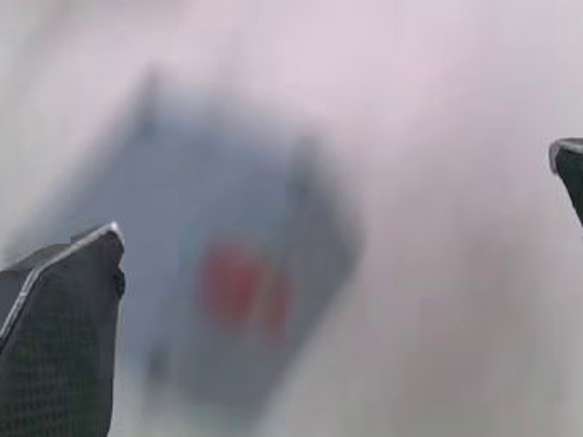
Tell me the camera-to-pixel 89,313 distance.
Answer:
approx. 9.2 centimetres
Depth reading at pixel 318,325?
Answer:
approx. 20.0 centimetres
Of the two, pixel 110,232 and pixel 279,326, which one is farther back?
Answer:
pixel 279,326
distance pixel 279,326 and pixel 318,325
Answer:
approx. 1.2 centimetres
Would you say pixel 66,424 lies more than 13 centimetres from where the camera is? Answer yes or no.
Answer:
no
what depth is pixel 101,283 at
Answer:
approx. 9.8 centimetres
